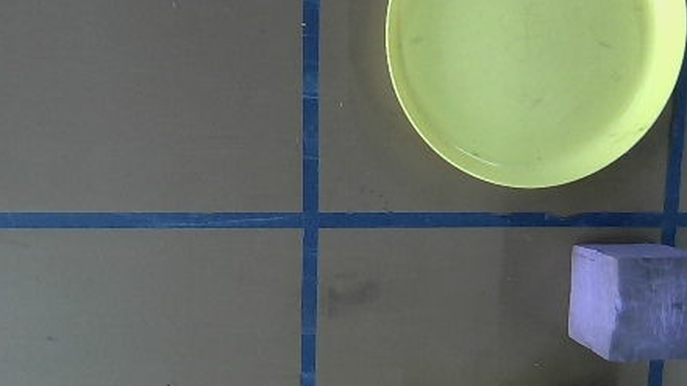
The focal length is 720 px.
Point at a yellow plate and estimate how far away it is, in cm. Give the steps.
Location: (537, 7)
Opposite edges: (386, 42), (684, 42)
Size in pixels = 684 - 386 = 298 px
Actual size ~ 18.5 cm
Depth = focal length * actual size / size in pixels = 720 * 18.5 / 298 = 44.7 cm
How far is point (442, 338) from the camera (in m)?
0.483
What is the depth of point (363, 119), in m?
0.456
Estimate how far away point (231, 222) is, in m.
0.463
